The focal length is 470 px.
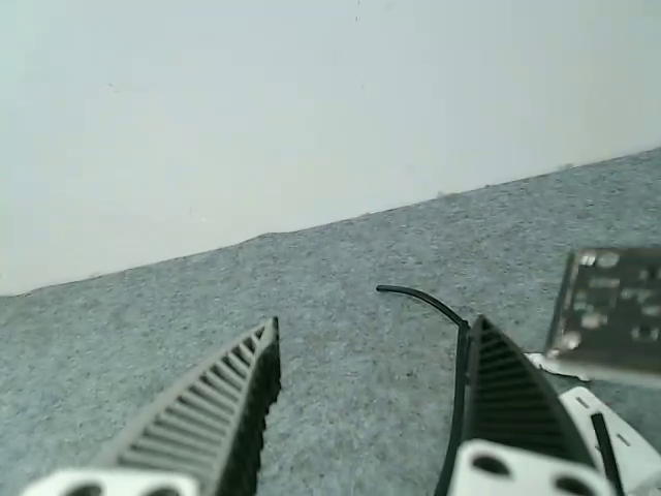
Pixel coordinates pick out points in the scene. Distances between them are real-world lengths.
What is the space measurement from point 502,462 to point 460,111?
38.2cm

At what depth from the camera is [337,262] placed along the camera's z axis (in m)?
0.411

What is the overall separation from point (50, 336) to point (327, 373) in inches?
11.16

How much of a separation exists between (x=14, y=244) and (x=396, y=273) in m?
0.392

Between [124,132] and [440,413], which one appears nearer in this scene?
[440,413]

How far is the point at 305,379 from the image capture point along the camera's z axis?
11.97 inches

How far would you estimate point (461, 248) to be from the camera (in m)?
0.381

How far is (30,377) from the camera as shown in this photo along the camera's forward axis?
383mm

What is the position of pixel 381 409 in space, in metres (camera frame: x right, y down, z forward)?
(0.030, 0.092, 0.269)

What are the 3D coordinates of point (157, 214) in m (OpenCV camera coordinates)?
(-0.170, -0.035, 0.463)

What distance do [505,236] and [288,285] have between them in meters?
0.185

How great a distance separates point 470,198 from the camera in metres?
0.443

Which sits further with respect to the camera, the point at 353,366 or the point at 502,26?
the point at 502,26

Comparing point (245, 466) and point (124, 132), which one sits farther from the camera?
point (124, 132)

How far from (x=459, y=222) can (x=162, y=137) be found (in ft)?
0.911

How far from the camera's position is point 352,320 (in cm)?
34.1

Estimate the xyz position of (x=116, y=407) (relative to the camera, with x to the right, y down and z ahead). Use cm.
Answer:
(-14.9, 11.1, 32.8)

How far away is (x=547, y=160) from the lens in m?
0.436

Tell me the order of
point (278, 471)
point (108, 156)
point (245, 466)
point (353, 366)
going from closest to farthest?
point (245, 466), point (278, 471), point (353, 366), point (108, 156)

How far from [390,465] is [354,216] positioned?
271 millimetres

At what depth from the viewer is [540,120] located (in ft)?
1.365

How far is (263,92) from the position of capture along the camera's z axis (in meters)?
0.403

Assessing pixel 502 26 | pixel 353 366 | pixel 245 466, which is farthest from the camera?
pixel 502 26
